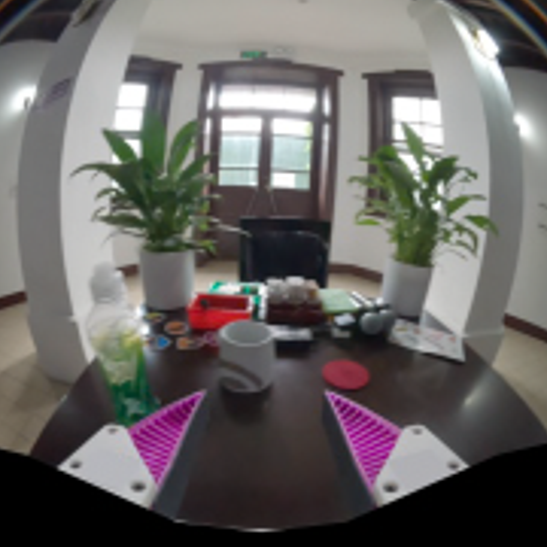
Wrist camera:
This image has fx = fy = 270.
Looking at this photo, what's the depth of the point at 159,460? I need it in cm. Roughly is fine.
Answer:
7 cm
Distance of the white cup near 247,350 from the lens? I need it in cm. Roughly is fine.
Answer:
32 cm
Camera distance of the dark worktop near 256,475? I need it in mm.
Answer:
202 mm
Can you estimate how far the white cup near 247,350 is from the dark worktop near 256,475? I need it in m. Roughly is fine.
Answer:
0.15 m
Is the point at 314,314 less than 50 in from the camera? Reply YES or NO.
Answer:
YES
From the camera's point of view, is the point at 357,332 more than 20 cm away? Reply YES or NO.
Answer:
YES
